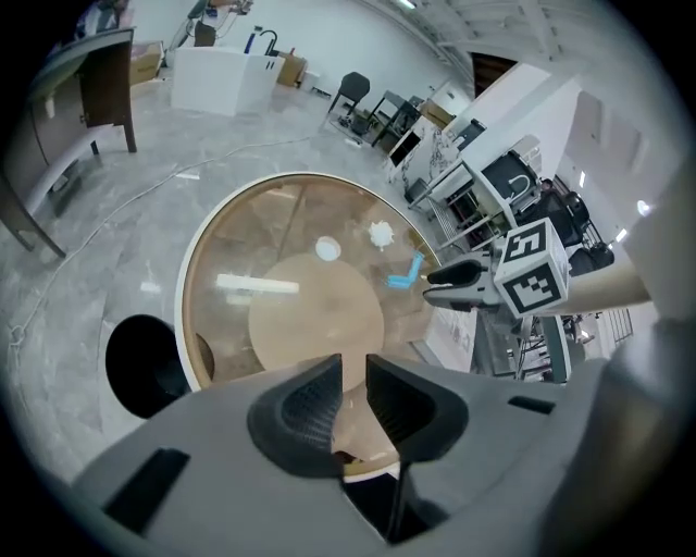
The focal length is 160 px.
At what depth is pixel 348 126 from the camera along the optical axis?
196.0cm

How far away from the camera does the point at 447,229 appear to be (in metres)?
1.45

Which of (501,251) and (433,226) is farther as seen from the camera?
(433,226)

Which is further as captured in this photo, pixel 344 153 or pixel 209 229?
pixel 344 153

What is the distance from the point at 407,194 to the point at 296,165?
133.3 cm

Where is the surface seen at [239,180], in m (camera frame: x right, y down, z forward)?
(-0.587, -0.510, 0.712)

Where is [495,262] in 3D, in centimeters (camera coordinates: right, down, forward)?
(18.6, -1.5, 16.9)

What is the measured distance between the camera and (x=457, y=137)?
1.26m

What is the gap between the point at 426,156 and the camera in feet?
4.57

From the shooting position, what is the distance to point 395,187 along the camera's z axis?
173.8cm

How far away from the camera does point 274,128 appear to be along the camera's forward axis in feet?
3.51

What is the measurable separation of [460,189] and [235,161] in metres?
2.19

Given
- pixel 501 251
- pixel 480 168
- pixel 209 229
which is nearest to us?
pixel 501 251

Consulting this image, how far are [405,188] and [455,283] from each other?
6.209ft

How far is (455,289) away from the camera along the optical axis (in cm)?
21.0

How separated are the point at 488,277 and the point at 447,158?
1.96 metres

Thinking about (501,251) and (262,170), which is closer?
(501,251)

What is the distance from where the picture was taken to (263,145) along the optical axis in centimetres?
91.5

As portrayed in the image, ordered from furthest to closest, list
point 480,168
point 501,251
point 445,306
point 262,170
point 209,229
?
point 480,168 > point 262,170 > point 445,306 > point 209,229 > point 501,251

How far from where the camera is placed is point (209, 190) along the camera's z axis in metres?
0.60

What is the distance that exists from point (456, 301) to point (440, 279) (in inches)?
2.45

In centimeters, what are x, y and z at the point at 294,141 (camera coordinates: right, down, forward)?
(-46.2, -111.5, 111.4)

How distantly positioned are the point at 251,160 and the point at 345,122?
198.5cm
